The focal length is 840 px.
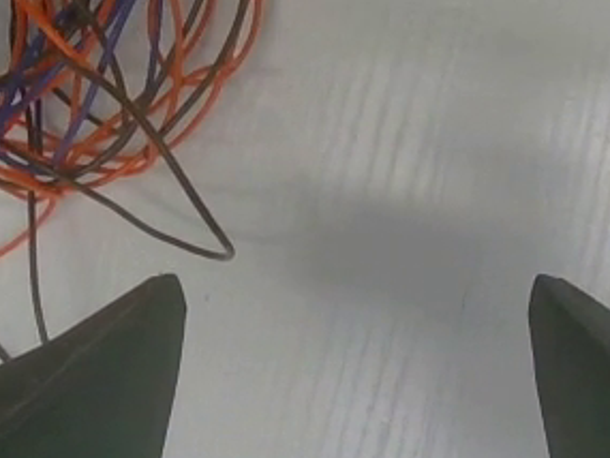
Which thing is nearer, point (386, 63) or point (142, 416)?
point (142, 416)

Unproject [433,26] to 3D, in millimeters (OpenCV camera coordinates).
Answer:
(36, -56, 230)

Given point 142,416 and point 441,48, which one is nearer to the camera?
point 142,416

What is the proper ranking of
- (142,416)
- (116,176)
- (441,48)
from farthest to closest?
(116,176), (441,48), (142,416)

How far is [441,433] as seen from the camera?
0.241 metres

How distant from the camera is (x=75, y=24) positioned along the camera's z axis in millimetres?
238

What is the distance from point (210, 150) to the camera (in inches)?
9.66

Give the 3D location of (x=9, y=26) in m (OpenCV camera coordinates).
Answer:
(-0.085, -0.059, 0.252)

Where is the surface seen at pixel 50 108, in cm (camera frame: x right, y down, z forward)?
(-7.3, -3.6, 25.3)

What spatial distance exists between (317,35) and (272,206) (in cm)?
5.0

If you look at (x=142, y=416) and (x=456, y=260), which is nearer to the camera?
(x=142, y=416)

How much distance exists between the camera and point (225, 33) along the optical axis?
241 mm

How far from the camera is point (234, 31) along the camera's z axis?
9.40 inches

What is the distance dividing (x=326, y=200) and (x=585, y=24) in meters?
0.085

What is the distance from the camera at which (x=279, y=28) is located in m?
0.238

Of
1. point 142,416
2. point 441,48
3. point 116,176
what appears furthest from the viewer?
point 116,176

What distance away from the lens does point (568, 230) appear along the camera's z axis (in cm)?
22.7

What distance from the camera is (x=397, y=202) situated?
237 mm

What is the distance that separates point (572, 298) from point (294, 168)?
121 mm

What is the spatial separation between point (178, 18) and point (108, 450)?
0.516ft

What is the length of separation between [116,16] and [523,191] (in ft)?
0.401

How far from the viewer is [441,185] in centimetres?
23.4
